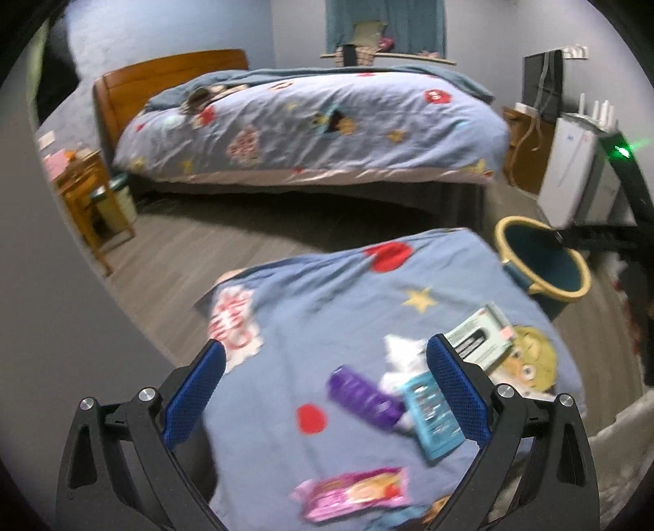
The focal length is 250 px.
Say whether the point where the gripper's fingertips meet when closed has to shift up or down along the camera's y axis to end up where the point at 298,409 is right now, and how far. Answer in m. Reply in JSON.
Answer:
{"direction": "down", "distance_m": 0.123}

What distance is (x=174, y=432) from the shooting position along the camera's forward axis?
0.188ft

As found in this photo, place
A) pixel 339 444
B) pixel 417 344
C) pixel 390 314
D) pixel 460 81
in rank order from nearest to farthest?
pixel 339 444 < pixel 417 344 < pixel 390 314 < pixel 460 81

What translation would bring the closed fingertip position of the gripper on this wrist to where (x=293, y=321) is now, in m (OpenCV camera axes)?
(-0.047, 0.038, 0.215)

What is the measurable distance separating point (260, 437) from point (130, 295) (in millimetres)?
830

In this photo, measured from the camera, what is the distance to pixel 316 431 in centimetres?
23.4

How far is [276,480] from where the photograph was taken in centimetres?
18.9

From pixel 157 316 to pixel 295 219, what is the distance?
61.9 centimetres

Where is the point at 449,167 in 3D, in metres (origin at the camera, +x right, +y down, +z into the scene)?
(0.284, -0.239, 0.501)

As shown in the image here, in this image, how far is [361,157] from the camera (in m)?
0.651

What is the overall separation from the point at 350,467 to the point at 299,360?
0.148 meters

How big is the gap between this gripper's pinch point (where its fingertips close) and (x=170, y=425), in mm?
90

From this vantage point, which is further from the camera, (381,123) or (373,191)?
(373,191)

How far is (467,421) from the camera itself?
6.5 cm

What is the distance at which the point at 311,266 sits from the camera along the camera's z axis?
1.345 feet

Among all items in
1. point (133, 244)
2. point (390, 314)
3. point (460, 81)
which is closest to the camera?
point (390, 314)

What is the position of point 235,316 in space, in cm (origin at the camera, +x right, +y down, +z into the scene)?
(-13.5, 6.8, 34.8)

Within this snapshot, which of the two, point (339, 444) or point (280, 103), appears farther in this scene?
point (280, 103)

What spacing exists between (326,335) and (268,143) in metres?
0.696

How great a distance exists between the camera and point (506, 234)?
473 millimetres

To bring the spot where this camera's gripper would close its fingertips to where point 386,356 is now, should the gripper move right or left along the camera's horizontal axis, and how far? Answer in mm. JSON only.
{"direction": "right", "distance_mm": 76}

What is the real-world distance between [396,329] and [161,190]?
1.477 meters

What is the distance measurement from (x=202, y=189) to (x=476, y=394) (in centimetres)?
126.2

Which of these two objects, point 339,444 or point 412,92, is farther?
point 412,92

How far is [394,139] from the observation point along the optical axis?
0.590 meters

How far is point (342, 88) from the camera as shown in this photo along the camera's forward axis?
621 mm

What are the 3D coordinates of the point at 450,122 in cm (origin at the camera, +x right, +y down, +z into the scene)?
(30.6, -36.4, 49.1)
